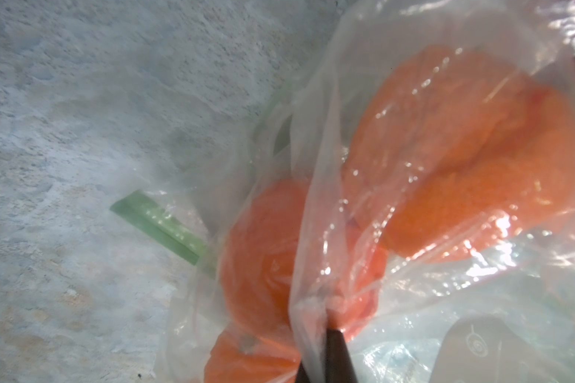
<question>Would sliding the orange at (509, 155) leftward in the image start closing the horizontal gap to the green strip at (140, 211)?</question>
<answer>Yes.</answer>
<question>If someone behind the camera can't find the orange at (509, 155), should I say check to the left or right of the green strip?</question>
<answer>Right.</answer>
